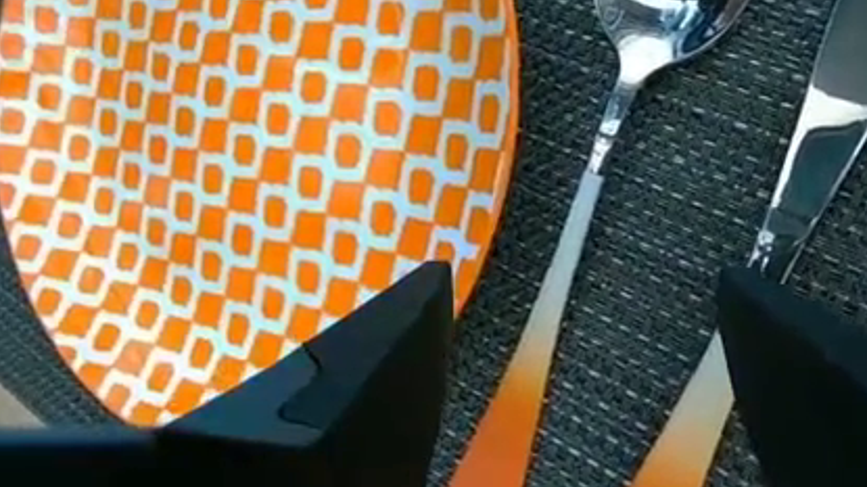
**Question:** Suppose the image were accidentally flipped horizontally. Would the knife at (840, 93) then show up to the right or left of the spoon at (629, 74)?
**Answer:** left

**Question:** Which half, bottom or top, does the knife at (840, 93) occupy after the frame is given a three-quarter turn anticlockwise?
**Answer:** bottom

